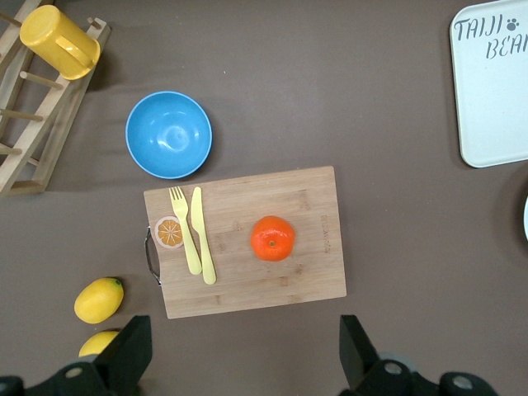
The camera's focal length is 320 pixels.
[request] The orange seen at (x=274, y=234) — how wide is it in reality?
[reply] My estimate is 2.6 inches.
